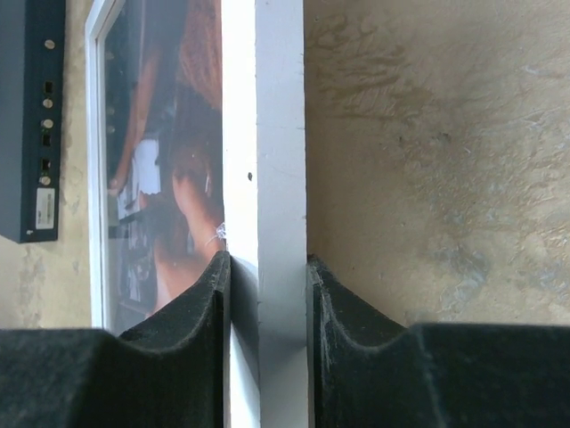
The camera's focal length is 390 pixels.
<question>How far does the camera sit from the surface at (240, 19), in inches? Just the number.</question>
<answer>5.3</answer>
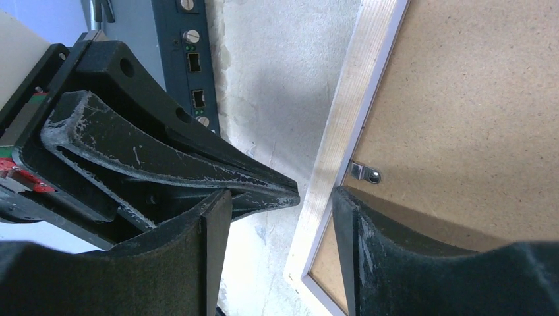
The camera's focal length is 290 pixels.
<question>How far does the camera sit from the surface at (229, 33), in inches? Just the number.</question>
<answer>8.5</answer>
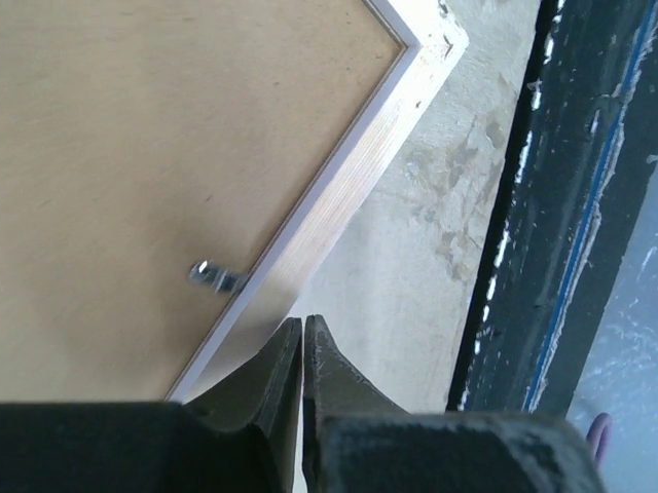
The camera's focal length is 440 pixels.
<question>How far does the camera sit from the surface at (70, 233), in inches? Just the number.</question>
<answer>4.6</answer>
